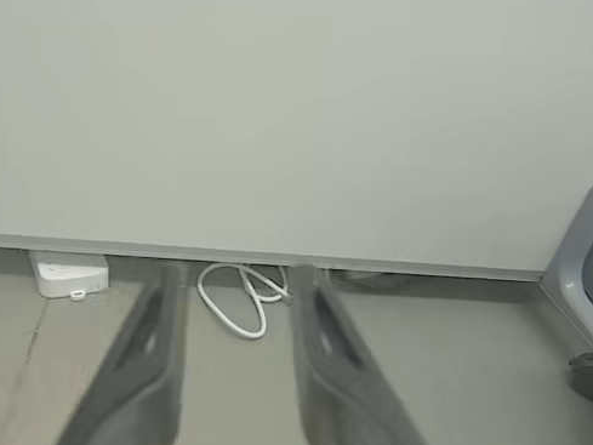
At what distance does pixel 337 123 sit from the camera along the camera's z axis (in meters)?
0.72

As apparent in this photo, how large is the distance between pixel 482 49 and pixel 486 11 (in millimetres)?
42

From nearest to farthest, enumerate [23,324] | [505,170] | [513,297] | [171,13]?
[171,13]
[23,324]
[505,170]
[513,297]

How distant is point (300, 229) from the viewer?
2.622ft

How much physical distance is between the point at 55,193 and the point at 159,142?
0.477 feet

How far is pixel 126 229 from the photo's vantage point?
75.3cm

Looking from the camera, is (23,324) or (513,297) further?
(513,297)

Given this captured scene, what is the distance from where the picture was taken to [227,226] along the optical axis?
30.61 inches

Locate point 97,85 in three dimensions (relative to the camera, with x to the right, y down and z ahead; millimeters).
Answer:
(-218, -151, 644)

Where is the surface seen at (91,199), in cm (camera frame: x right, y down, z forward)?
(-25.2, -2.9, 72.0)

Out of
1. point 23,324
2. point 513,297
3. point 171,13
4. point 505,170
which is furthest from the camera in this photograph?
point 513,297

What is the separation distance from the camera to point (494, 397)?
0.78 metres

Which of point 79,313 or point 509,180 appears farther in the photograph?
point 509,180

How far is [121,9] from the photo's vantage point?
606 mm

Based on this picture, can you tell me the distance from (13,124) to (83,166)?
8.9cm

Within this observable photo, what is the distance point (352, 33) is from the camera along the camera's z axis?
2.174ft

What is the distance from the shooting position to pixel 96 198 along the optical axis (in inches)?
28.40

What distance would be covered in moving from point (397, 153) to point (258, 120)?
18.2cm

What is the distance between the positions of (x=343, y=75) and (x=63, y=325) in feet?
1.50

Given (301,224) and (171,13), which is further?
(301,224)

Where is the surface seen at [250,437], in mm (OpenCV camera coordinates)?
(-50, 238, 648)

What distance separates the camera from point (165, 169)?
715 mm

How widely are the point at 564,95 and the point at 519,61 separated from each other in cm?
8.4
